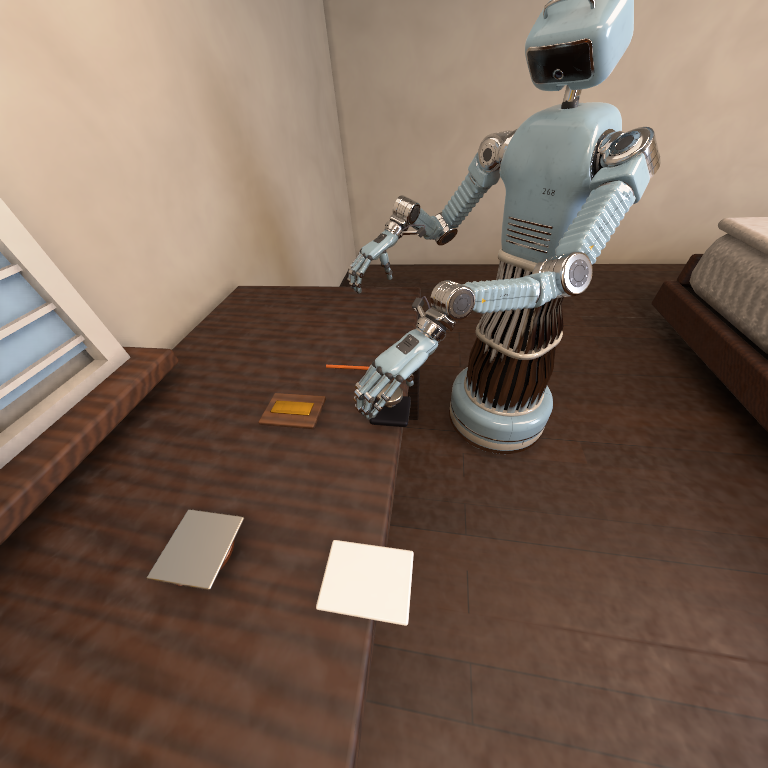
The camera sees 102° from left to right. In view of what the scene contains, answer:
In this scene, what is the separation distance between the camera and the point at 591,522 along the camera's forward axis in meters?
1.246

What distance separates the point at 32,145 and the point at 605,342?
2.646 m

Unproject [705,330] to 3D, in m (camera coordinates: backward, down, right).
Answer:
(-1.680, -0.293, 1.758)

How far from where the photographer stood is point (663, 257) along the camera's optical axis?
2778 millimetres

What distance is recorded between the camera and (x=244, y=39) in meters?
1.294

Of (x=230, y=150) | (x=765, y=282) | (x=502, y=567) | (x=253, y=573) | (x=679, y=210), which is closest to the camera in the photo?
(x=253, y=573)

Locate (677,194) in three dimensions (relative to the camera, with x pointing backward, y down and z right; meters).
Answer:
(-2.454, -1.514, 2.345)

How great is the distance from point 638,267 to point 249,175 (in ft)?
10.641

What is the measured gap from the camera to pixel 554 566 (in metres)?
1.143

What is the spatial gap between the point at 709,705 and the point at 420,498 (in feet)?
3.258

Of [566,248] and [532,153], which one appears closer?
[566,248]

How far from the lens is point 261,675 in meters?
0.416

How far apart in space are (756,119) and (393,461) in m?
3.539

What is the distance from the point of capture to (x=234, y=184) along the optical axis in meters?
1.285

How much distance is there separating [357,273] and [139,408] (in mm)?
715

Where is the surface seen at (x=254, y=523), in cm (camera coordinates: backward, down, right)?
(-56.6, 25.7, -23.9)

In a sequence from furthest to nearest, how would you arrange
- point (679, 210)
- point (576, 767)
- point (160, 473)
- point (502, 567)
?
point (679, 210)
point (502, 567)
point (576, 767)
point (160, 473)

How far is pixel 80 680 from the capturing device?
0.425 m

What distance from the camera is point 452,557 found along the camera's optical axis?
46.75 inches

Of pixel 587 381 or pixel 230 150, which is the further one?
pixel 587 381

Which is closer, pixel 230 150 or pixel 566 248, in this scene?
pixel 566 248

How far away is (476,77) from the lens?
217.5 cm

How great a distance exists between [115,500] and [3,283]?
47.0 centimetres
